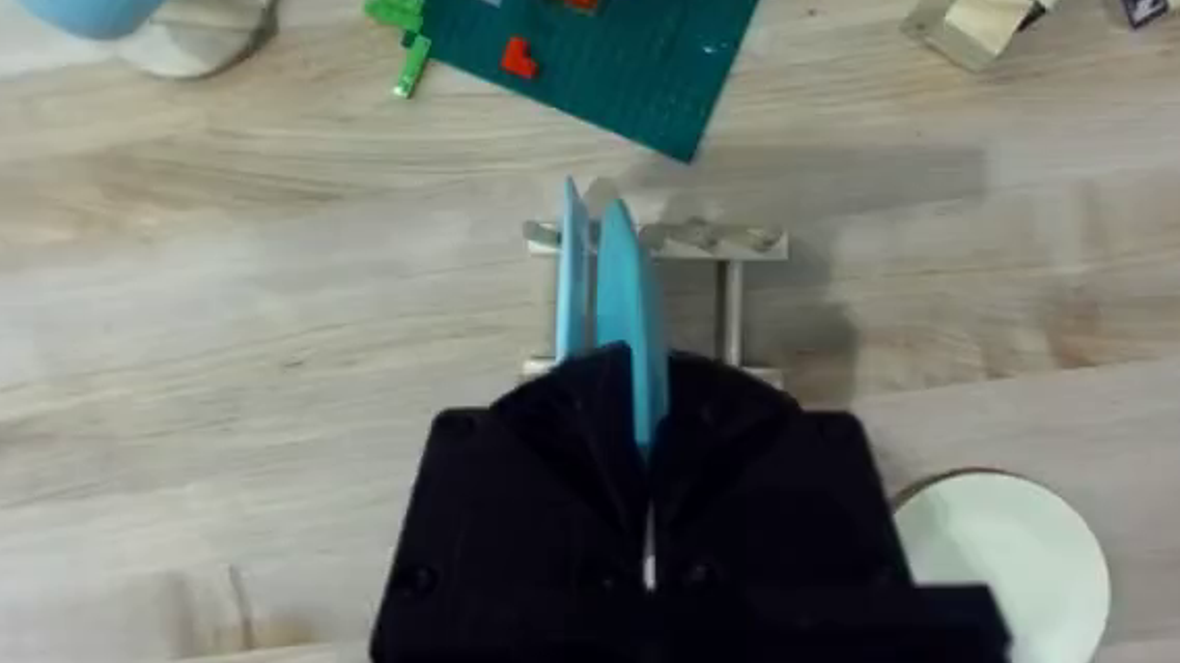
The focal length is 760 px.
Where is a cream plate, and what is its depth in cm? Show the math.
Pixel: (1015, 560)
Edges: (932, 485), (1098, 641)
Apparent span = sqrt((1098 - 932)**2 + (641 - 485)**2) = 228 px
Physical span ~ 10.8 cm
Distance = focal length * physical span / apparent span = 760 * 10.8 / 228 = 36.0 cm
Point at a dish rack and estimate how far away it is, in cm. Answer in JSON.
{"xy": [745, 245], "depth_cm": 36.4}
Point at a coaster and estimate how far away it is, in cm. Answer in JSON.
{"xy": [210, 21], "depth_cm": 38.8}
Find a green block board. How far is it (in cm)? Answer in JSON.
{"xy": [587, 34], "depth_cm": 38.1}
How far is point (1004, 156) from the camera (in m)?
0.37
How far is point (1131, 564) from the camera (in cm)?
37.0
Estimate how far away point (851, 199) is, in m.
0.38
